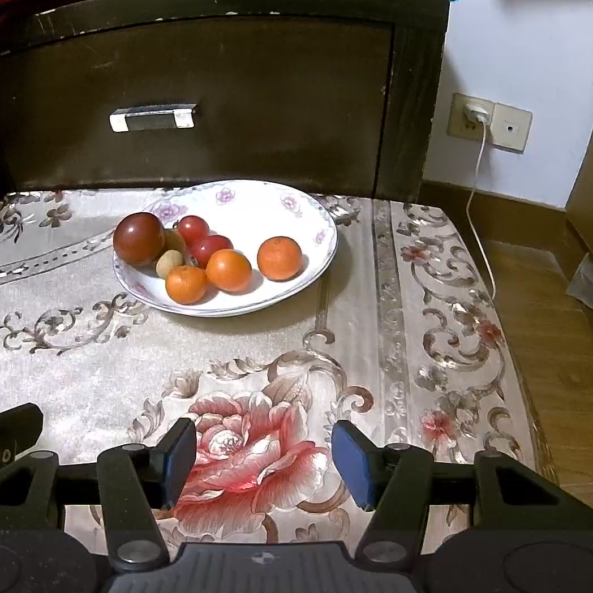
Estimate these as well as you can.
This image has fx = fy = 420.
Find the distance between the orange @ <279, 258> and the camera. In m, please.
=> The depth is 0.310 m.
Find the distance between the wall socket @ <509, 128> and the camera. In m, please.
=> The depth is 0.647 m.
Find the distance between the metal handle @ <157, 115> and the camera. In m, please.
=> The depth is 0.362 m.
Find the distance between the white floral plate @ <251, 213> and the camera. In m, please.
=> The depth is 0.382 m.
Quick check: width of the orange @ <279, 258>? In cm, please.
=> About 3.4 cm across.
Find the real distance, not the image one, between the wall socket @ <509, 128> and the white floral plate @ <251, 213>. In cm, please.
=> About 62.0 cm.
